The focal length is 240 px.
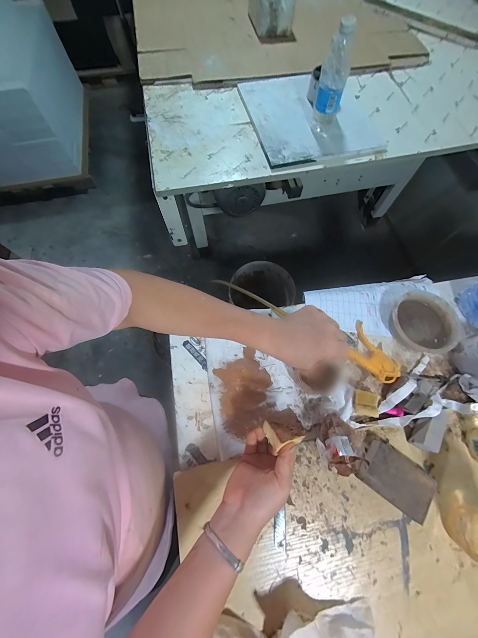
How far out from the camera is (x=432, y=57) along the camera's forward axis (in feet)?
2.778

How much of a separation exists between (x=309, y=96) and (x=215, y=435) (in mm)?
963

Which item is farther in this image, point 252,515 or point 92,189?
point 92,189

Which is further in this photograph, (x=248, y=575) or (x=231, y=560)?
(x=248, y=575)

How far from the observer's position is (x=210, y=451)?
0.427 m

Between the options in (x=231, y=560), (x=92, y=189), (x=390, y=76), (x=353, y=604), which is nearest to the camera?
(x=231, y=560)

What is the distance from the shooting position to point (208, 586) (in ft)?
0.855

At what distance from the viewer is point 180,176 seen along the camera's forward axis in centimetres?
63.0

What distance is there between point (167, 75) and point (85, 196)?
138.4cm

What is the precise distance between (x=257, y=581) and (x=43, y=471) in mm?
359

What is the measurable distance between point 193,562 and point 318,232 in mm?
1727

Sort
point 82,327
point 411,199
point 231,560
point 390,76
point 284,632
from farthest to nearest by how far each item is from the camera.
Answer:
point 411,199 > point 390,76 > point 284,632 > point 231,560 > point 82,327

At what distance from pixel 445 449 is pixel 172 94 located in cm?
111.3

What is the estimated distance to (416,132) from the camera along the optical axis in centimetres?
71.4

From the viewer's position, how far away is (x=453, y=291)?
0.554 meters

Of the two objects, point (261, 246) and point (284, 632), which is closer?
point (284, 632)

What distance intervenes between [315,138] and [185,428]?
0.821 meters

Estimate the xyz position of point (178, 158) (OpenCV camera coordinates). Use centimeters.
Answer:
(-16.4, -43.5, 66.1)

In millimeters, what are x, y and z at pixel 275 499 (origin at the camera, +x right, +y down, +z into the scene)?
(45, 224, 302)

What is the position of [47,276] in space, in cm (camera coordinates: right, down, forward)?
(-17.8, -4.0, 22.7)

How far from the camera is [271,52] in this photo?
845 millimetres

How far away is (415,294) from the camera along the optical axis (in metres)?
0.504

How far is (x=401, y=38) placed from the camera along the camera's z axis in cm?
87.3
